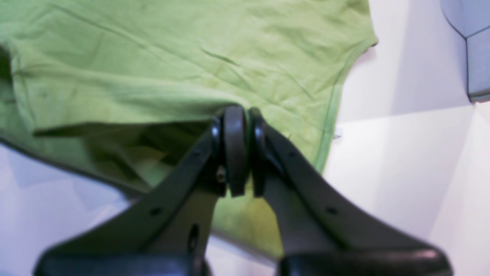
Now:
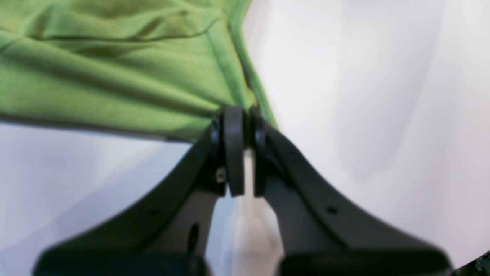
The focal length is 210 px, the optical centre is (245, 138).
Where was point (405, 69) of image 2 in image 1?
[416, 225]
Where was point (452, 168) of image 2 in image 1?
out of view
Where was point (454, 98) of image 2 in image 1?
[452, 251]
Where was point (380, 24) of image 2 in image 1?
[401, 191]
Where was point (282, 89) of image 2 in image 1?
hidden
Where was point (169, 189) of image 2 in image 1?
on the gripper
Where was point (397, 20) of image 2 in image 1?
[413, 189]
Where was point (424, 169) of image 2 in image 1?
out of view
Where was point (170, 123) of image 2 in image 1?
[263, 245]
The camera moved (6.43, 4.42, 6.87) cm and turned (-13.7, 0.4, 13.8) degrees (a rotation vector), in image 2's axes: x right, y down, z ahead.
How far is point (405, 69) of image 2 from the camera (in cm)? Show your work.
Same point in image 1: (416, 225)
Lens distortion: small
Without the rotation = (416, 225) rotated by (13.7, -0.4, -13.8) degrees = (415, 131)
Shift in y = 131 - 69 = 62 px
Pixels from centre = 131 - 138 = -7 px
Depth = (focal length · move down - pixels from centre · move ahead) / shift = (210 · 4.42 - (-7) · 6.87) / 62 = (928.2 - (-48.09)) / 62 = 976.29 / 62 = 15.7 cm
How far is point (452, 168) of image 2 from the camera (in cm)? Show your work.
Same point in image 1: out of view, so can't triangulate
Depth by eye ≈ 17.7 cm
